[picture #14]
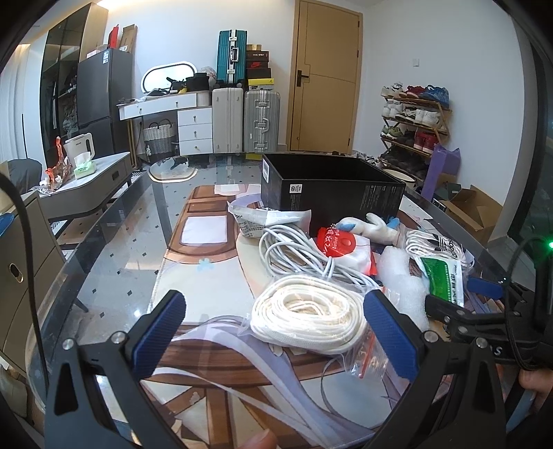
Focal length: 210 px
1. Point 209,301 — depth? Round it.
Looking through the camera, point 209,301 is about 7 inches away.
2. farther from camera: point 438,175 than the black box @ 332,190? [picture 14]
yes
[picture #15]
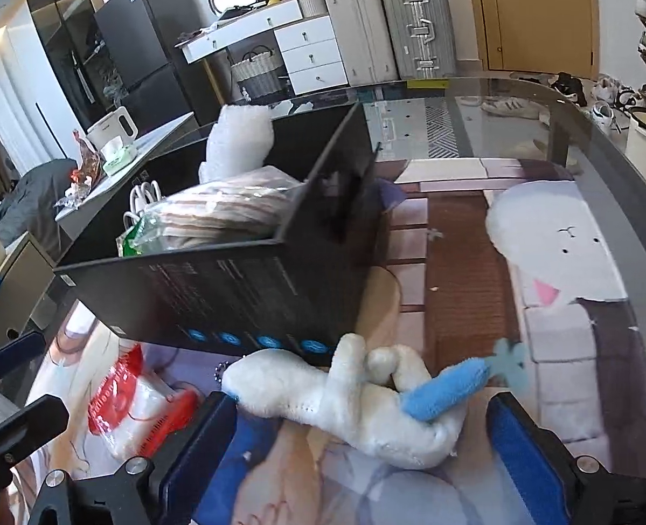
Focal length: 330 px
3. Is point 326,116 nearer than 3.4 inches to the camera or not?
no
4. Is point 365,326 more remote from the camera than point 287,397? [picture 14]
yes
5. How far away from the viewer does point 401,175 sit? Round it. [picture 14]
The distance between the lens and point 401,175 is 45 inches.
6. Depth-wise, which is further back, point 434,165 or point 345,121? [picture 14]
Of the two, point 434,165 and point 345,121, the farther is point 345,121.
